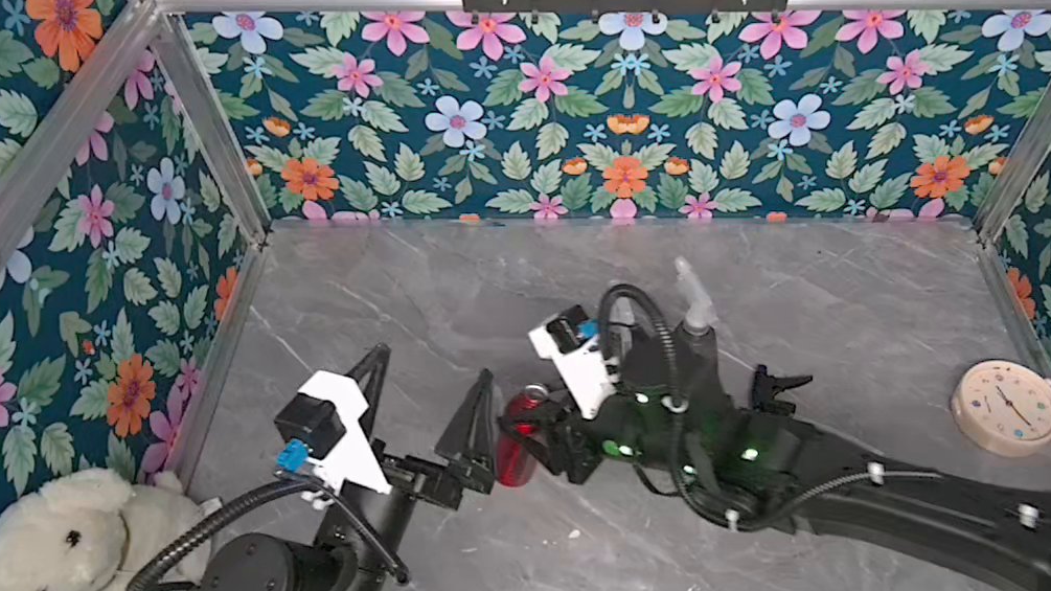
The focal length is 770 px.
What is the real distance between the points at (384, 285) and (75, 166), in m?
0.42
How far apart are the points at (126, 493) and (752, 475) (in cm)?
62.2
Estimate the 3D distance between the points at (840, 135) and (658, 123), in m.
0.27
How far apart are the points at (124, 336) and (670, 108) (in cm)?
78.2
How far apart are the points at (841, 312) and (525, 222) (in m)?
0.52
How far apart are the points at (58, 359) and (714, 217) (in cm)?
91.5
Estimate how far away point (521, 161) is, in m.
1.18
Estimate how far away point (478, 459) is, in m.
0.55
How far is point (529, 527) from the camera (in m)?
0.92
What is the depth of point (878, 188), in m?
1.23
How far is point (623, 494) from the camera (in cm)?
94.2
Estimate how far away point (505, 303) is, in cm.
113.7
